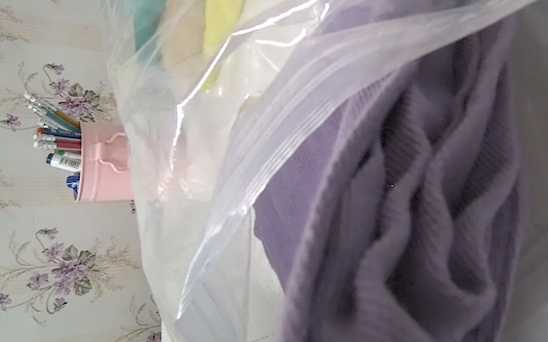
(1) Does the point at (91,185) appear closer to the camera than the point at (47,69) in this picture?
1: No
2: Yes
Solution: 2
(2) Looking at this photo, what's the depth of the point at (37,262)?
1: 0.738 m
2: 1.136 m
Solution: 1
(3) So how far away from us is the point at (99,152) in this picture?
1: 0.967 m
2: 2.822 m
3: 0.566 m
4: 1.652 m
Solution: 3
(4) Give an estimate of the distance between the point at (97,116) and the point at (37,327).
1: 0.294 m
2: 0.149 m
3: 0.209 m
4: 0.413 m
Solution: 1
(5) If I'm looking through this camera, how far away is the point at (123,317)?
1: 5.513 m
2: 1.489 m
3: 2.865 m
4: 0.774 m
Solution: 4
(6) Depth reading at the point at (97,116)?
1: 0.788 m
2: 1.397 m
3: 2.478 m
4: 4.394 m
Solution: 1
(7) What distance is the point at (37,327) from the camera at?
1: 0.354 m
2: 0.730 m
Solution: 2
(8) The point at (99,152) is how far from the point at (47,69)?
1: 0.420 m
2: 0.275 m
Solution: 2
